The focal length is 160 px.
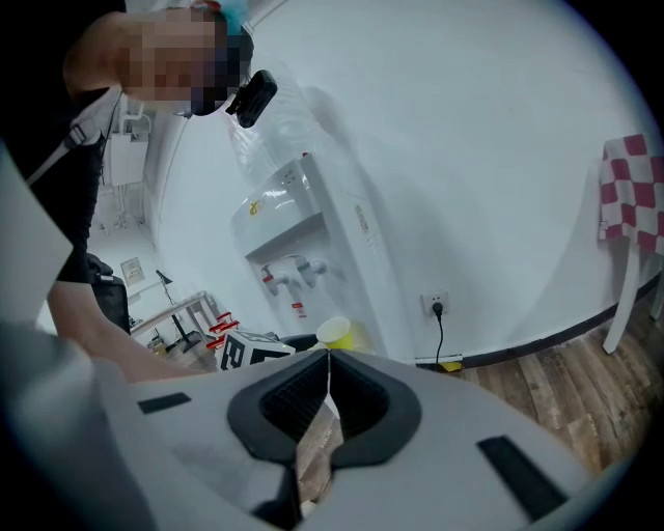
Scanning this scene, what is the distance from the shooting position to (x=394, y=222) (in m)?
0.43

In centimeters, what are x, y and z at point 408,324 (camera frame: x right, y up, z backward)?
(26.2, -19.5, -49.7)

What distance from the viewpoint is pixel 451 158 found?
301 mm

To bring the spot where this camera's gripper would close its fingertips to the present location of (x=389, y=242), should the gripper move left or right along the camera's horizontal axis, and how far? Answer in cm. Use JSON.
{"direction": "right", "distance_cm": 17.6}

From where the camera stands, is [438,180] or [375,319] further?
[438,180]

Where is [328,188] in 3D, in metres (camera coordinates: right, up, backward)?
(-0.007, 0.119, -0.218)

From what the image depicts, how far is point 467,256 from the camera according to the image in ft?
1.20

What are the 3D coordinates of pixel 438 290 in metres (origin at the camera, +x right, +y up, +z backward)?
(0.324, -0.070, -0.427)

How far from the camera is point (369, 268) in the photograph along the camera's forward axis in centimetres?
29.1

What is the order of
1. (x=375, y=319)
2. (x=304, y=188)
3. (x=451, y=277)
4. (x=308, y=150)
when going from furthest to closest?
(x=451, y=277), (x=308, y=150), (x=375, y=319), (x=304, y=188)

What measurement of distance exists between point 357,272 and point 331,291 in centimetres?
8.8

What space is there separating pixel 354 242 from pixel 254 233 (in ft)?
0.69

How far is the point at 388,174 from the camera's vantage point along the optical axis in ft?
1.27

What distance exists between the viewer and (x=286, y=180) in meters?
0.24

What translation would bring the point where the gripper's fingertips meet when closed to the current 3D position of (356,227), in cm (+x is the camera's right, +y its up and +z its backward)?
(5.0, 12.7, -17.2)

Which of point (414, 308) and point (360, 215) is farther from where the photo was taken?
point (414, 308)

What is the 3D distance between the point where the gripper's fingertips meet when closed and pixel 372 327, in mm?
193

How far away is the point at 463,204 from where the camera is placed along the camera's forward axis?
33.0 cm

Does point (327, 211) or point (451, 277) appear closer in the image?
point (327, 211)

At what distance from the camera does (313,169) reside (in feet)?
0.70

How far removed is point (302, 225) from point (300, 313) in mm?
222

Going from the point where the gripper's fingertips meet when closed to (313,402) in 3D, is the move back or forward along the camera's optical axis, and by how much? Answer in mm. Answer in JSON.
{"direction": "back", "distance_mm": 26}

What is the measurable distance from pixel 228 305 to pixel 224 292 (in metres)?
0.11

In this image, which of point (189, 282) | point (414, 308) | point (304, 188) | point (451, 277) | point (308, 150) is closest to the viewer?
point (304, 188)

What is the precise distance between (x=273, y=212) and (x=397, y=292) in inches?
15.85

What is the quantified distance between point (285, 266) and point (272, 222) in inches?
4.13

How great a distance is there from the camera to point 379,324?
271 mm
